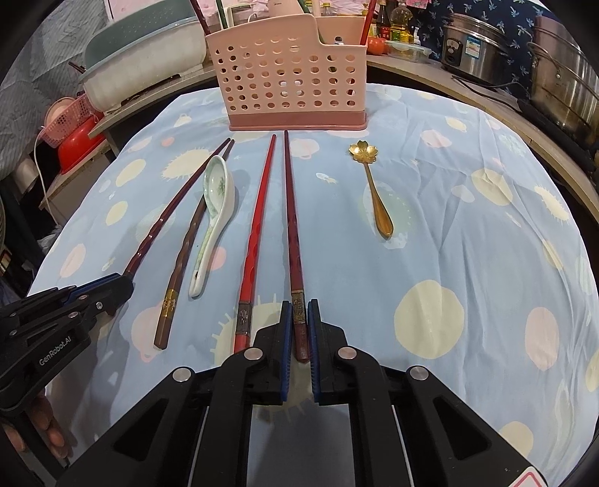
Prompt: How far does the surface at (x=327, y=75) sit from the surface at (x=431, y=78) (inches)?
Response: The distance is about 16.8 in.

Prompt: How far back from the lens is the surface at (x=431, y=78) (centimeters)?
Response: Looks like 38.7 cm.

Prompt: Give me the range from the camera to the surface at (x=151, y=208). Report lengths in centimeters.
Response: Maybe 19.9 cm.

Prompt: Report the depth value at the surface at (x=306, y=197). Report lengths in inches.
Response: I'd say 7.1 in.

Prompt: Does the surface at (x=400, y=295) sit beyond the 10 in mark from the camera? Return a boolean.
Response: False

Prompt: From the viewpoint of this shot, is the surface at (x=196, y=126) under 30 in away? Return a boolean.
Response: True

